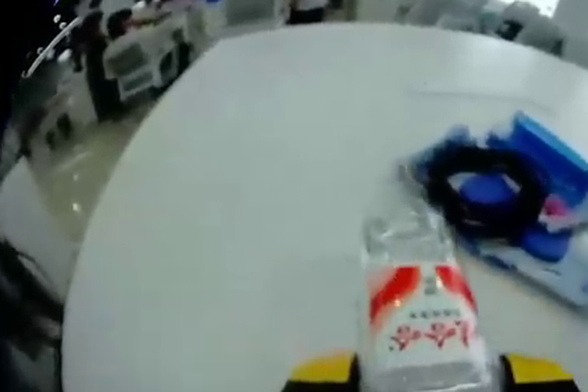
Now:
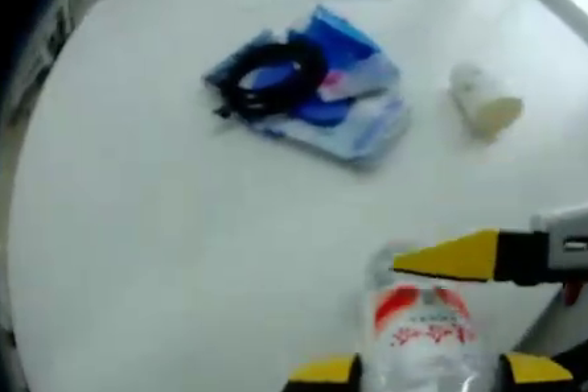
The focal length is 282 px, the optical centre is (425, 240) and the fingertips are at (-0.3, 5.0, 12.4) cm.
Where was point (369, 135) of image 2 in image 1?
out of view
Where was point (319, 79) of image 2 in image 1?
[539, 205]
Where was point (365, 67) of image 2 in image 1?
out of view
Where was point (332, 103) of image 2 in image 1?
[554, 235]
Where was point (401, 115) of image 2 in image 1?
out of view
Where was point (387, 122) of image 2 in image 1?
out of view
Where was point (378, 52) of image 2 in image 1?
out of view
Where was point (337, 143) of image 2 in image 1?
[566, 284]
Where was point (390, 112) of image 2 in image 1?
out of view
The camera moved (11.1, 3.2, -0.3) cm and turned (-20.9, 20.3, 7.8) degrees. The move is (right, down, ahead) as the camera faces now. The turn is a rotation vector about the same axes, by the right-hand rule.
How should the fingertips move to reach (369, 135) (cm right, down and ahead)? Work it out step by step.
Match in image 1: out of view, so can't triangulate
Depth by eye ≈ 23.6 cm
Right of the camera ≈ -5.0 cm
Down from the camera ≈ -9.4 cm
From the fingertips = (right, down, depth) − fingertips = (-5.0, -9.4, 23.6) − (-0.3, 5.0, 12.4) = (-4.7, -14.4, 11.2) cm
Between the fingers? no
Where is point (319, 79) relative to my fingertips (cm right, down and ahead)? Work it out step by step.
Match in image 1: (539, 205)
Lens distortion: too large to triangulate
Depth by eye ≈ 22.4 cm
Right of the camera ≈ -10.2 cm
Down from the camera ≈ -15.4 cm
From the fingertips = (right, down, depth) − fingertips = (-10.2, -15.4, 22.4) − (-0.3, 5.0, 12.4) = (-9.9, -20.4, 10.0) cm
Between the fingers? no
